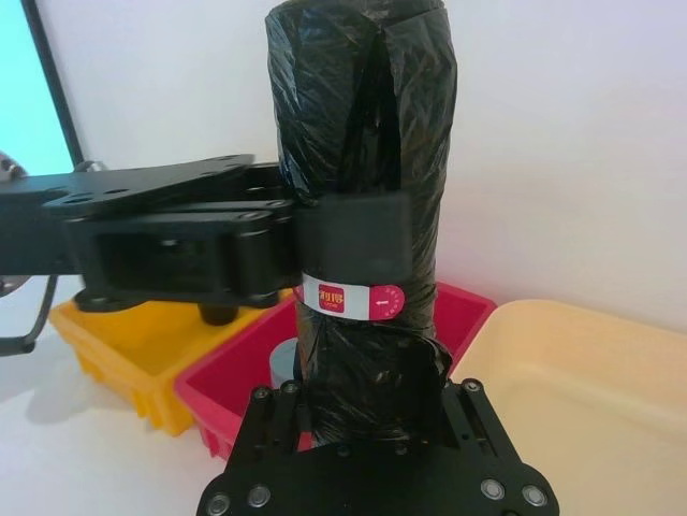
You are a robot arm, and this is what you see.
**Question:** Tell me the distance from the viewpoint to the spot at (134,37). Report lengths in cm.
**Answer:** 62.5 centimetres

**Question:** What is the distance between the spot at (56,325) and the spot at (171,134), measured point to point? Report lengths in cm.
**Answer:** 37.7 centimetres

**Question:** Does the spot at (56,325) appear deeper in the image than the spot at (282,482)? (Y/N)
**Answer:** Y

